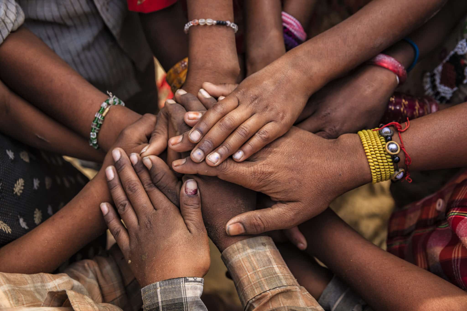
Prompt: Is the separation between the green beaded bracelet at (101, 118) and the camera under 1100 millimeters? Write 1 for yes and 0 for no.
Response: 1

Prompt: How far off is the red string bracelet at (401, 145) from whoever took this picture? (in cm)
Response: 39 centimeters

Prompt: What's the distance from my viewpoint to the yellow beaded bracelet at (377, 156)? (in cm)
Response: 39 centimeters

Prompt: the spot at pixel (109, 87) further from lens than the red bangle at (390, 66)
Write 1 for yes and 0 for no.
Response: 1

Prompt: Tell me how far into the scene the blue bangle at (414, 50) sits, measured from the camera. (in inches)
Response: 19 inches

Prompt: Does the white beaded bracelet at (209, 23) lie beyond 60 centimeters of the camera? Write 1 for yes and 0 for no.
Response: 0

